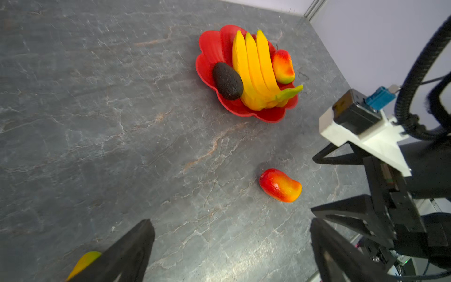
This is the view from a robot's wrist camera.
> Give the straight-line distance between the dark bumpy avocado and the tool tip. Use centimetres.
28.1
